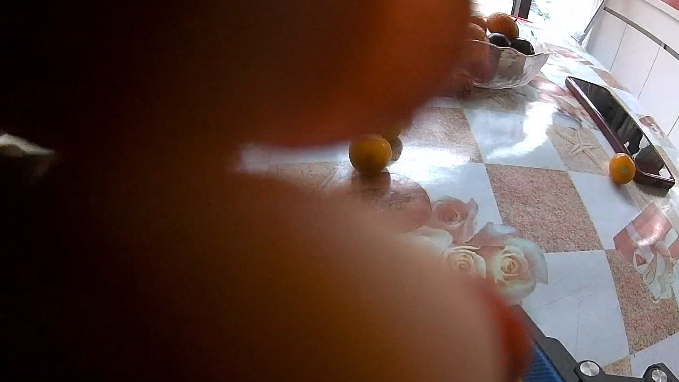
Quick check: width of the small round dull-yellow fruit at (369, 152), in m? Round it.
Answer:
approx. 0.02 m
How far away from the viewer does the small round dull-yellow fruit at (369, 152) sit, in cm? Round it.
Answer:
approx. 15 cm
